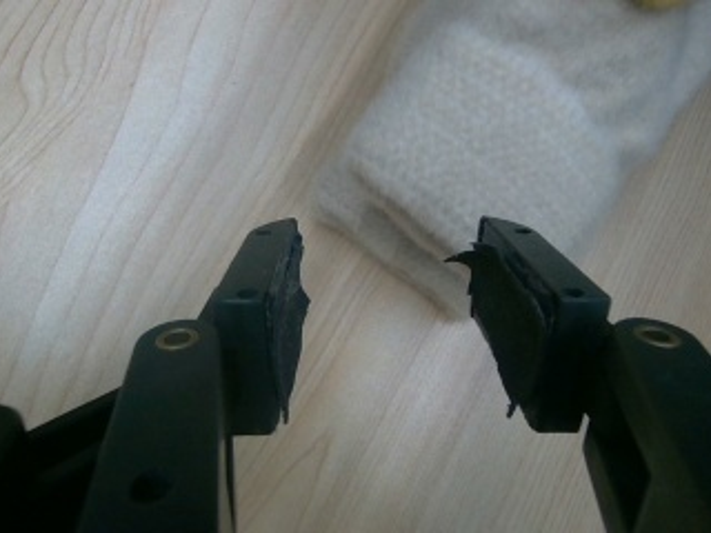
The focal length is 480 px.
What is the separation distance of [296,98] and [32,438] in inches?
6.01

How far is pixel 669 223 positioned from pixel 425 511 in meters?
0.154

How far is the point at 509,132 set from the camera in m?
0.149

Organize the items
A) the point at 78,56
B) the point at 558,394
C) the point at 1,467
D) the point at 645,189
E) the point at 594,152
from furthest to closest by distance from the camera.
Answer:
1. the point at 645,189
2. the point at 78,56
3. the point at 594,152
4. the point at 558,394
5. the point at 1,467

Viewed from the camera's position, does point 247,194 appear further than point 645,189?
No

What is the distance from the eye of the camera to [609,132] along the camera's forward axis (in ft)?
0.517

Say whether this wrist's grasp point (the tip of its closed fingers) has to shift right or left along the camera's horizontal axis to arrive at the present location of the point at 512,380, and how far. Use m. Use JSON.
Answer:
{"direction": "right", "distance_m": 0.025}

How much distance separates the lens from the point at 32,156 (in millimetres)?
168

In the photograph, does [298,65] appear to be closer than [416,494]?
No

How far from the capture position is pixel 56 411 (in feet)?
0.508

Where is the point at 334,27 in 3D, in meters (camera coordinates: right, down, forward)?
(-0.009, -0.097, 0.195)

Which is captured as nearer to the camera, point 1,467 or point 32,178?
point 1,467

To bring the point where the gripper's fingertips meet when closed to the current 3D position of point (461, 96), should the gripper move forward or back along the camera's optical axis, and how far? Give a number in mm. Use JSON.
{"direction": "forward", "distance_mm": 41}

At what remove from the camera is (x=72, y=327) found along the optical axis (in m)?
0.160

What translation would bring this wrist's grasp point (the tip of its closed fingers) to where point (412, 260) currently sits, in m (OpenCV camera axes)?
(0.015, 0.003, 0.060)

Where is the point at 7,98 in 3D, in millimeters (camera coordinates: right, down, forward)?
(-124, -60, 170)

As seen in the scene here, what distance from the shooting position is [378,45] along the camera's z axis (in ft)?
0.645

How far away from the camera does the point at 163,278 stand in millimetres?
167

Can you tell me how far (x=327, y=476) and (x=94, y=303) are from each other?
99mm

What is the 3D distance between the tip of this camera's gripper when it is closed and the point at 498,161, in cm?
6.4

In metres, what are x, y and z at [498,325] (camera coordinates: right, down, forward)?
(0.029, 0.012, 0.097)

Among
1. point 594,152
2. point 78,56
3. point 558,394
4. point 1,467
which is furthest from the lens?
point 78,56

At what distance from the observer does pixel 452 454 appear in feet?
0.565

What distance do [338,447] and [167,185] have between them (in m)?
0.111

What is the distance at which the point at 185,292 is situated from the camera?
0.168 metres

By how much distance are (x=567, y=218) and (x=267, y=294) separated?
0.113 meters

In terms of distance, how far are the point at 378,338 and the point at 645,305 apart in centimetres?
11.1
